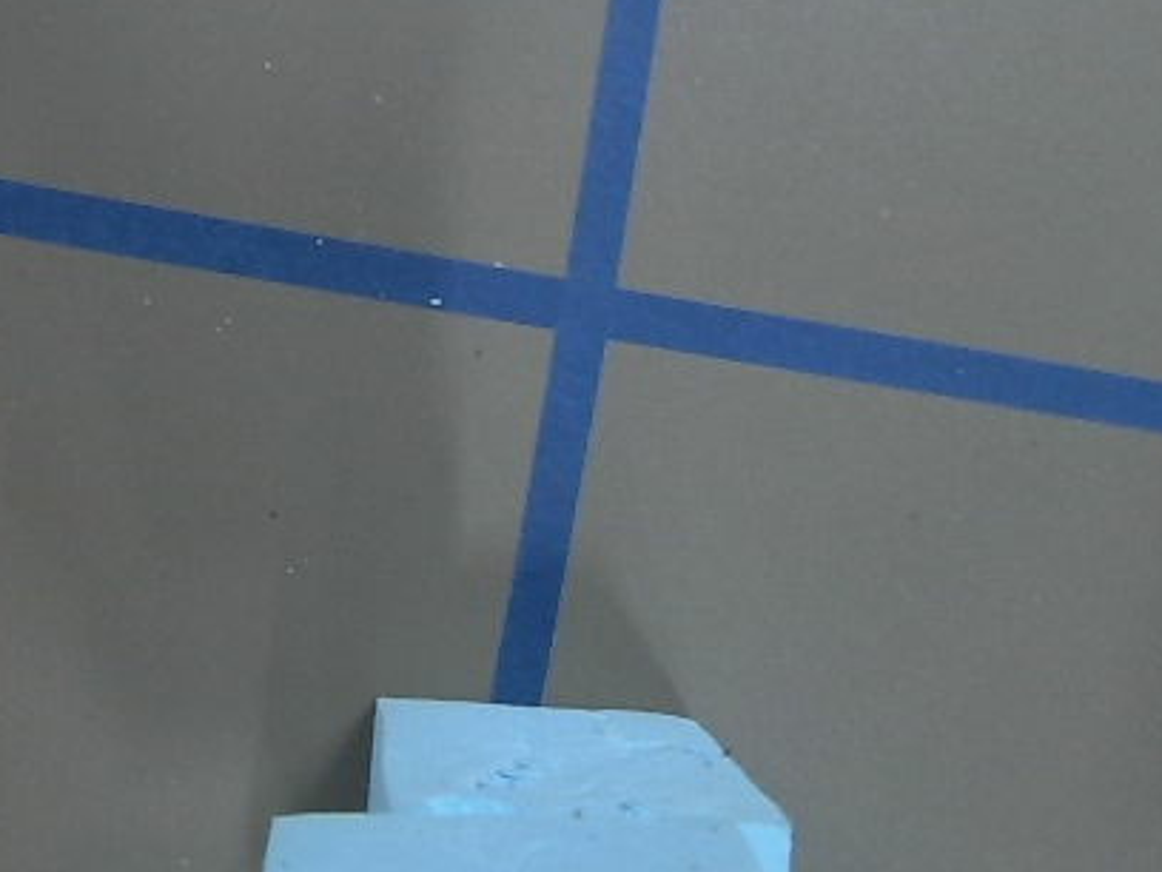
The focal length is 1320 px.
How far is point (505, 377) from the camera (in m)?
0.251
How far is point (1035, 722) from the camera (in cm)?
26.3
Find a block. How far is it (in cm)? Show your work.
Position in the image: (442, 756)
Edge pixels: (374, 732), (784, 818)
Size in pixels = √((784 − 374)² + (818 − 732)²) = 419 px
Actual size ≈ 7.0 cm
Distance from the camera = focal length × actual size ÷ size in pixels = 1320 × 7.0 ÷ 419 = 22.1 cm
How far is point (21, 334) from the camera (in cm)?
24.3
